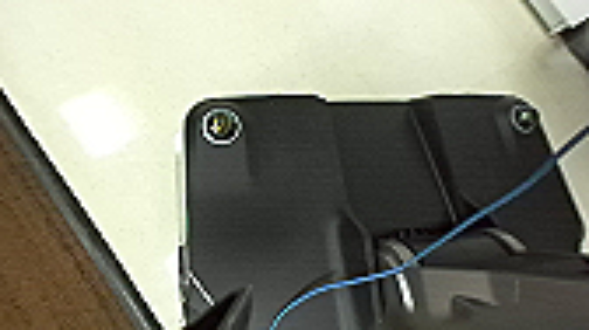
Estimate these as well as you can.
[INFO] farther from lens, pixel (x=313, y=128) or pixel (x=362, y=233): pixel (x=313, y=128)
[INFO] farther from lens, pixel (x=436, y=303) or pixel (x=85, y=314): pixel (x=85, y=314)
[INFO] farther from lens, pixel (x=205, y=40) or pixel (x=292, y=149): pixel (x=205, y=40)
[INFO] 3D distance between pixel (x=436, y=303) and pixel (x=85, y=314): 0.653 m
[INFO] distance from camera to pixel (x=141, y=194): 0.680 m
